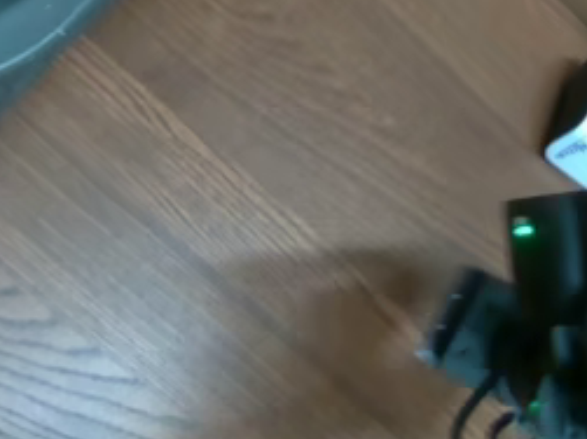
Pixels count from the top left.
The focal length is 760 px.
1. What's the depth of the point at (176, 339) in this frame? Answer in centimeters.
Looks like 50.7 cm.
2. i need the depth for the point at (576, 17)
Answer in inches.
Its depth is about 29.4 in.
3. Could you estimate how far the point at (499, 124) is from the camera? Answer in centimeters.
Depth: 67.2 cm.
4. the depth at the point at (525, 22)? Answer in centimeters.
Maybe 71.4 cm.
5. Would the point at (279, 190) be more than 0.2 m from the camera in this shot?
Yes.
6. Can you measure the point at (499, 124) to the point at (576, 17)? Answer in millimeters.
I get 169 mm.
